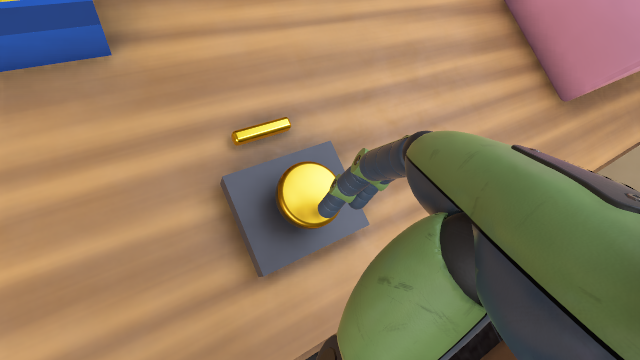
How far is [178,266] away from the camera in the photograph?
0.272 metres

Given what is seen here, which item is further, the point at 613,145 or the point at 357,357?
the point at 613,145

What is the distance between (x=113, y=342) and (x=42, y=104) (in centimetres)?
19.7

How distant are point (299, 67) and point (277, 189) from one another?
16.9 cm

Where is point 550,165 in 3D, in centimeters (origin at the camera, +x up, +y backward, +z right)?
(0.3, -7.5, 5.2)

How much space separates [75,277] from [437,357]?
0.883 ft

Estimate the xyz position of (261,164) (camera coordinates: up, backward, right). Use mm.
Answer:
(14, -296, -52)

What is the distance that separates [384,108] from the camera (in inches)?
15.48

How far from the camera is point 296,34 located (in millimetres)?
379

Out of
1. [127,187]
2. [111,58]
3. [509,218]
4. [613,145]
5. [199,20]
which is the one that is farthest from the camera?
[613,145]

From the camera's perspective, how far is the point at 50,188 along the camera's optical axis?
257 mm

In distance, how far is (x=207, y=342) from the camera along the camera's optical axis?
26.4 centimetres

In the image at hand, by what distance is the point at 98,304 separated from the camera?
0.247 metres

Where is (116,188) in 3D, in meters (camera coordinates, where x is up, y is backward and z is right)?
(-0.007, -0.272, -0.167)

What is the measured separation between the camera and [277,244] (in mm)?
281

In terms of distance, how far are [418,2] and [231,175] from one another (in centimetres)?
37.4

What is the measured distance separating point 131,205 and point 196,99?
0.113m

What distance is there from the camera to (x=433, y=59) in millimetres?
446

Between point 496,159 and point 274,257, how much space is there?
222 millimetres

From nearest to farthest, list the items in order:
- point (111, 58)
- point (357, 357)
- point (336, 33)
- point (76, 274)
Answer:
point (357, 357) → point (76, 274) → point (111, 58) → point (336, 33)

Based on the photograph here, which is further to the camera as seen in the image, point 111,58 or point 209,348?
point 111,58

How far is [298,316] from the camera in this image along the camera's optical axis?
0.964 ft

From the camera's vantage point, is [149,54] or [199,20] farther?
[199,20]
